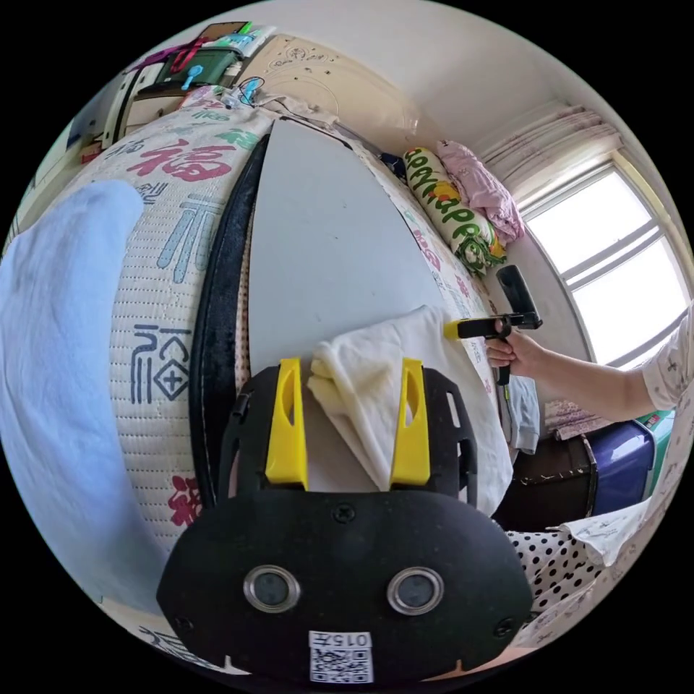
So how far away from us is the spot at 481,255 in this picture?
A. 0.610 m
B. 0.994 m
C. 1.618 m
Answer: C
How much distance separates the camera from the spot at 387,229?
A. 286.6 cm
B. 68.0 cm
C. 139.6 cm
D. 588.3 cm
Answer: B
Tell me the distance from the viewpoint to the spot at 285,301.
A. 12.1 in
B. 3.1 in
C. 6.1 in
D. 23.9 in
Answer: A
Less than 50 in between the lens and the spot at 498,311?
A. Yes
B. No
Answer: B
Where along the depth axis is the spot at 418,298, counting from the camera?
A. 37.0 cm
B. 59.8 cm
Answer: B
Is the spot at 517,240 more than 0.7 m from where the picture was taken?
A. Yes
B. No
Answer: A
